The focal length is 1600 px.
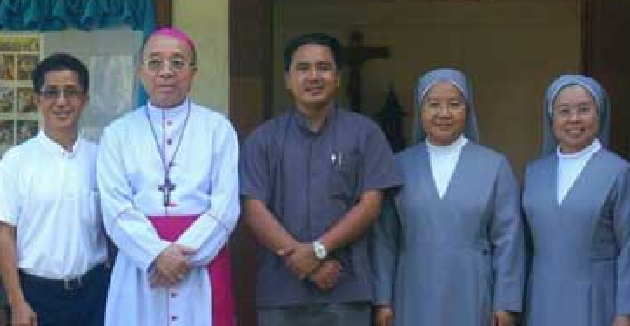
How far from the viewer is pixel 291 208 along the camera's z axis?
5711 millimetres

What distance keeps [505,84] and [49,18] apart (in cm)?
622

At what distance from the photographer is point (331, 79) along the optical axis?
18.7 ft

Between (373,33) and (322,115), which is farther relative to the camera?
(373,33)

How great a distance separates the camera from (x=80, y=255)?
5.69 metres

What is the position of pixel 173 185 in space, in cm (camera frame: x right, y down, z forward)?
(-50, 8, 562)

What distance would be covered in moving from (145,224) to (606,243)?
1613 millimetres

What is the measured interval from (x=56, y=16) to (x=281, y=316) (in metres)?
3.12

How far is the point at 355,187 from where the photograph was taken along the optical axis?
5.72 m

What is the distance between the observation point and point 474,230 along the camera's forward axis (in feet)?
18.9

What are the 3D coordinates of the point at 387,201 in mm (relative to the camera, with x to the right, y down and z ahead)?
(258, 138, 5825)

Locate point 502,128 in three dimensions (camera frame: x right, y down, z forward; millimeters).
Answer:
(1555, -287, 13682)

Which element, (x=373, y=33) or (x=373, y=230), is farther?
(x=373, y=33)

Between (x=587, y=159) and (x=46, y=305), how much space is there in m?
1.98

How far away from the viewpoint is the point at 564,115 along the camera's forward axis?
227 inches

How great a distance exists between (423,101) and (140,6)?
288cm

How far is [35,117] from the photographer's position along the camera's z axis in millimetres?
8434

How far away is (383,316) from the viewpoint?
577 cm

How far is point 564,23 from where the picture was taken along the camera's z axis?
45.3 ft

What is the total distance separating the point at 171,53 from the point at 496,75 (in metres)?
8.41
